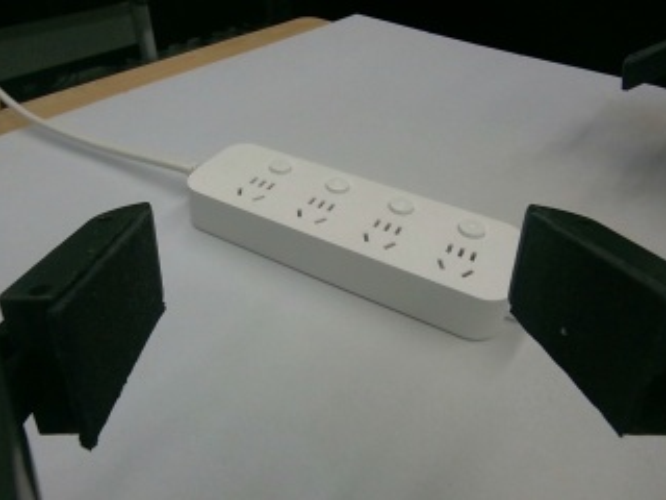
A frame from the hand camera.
How much is the distance from the spot at (325, 101) to the spot at (454, 336)? Measure in cm. A rough figure will do.
30 cm
Tell me the distance from the camera to the spot at (548, 230). Measure in cm. A rough figure will do.
10 cm
Depth ordering question: the spot at (325, 101) in front of the spot at (454, 336) relative to the camera? Return a boolean.
false
I want to know how far the spot at (42, 346) is from the camera. Measure in cm. A rough figure will do.
7 cm
